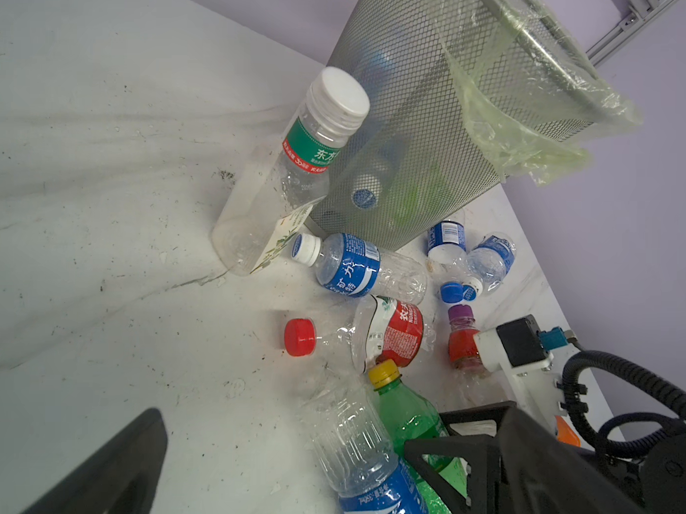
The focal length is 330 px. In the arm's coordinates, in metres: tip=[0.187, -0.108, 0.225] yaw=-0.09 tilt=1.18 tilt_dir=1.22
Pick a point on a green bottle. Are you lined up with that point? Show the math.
Green bottle: at (409, 415)
Going straight down, the gripper lands at: (176, 477)
Offset right in the image ~ 0.182 m
Offset up in the image ~ 0.047 m
Image right, in the arm's axes = (cos(yaw), sin(yaw)) = (cos(-0.09), sin(-0.09)) = (0.996, -0.090)
Image up, in the arm's axes = (-sin(yaw), cos(yaw)) = (0.090, 0.996)
Move = offset right * image right + offset up * image up = 0.182 * (0.996, -0.090) + 0.047 * (0.090, 0.996) = (0.186, 0.030) m
New position = tip + move = (0.187, -0.108) + (0.186, 0.030) = (0.373, -0.078) m
Distance to move = sqrt(0.186**2 + 0.030**2) = 0.188 m
Lined up (within 0.02 m)? 0.188 >= 0.02, so no
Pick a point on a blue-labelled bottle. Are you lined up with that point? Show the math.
Blue-labelled bottle: at (356, 270)
Going straight down, the gripper lands at: (176, 477)
Offset right in the image ~ 0.121 m
Offset up in the image ~ 0.169 m
Image right, in the arm's axes = (cos(yaw), sin(yaw)) = (cos(-0.09), sin(-0.09)) = (0.996, -0.090)
Image up, in the arm's axes = (-sin(yaw), cos(yaw)) = (0.090, 0.996)
Move = offset right * image right + offset up * image up = 0.121 * (0.996, -0.090) + 0.169 * (0.090, 0.996) = (0.136, 0.157) m
New position = tip + move = (0.187, -0.108) + (0.136, 0.157) = (0.323, 0.049) m
Distance to move = sqrt(0.136**2 + 0.157**2) = 0.208 m
Lined up (within 0.02 m)? 0.208 >= 0.02, so no
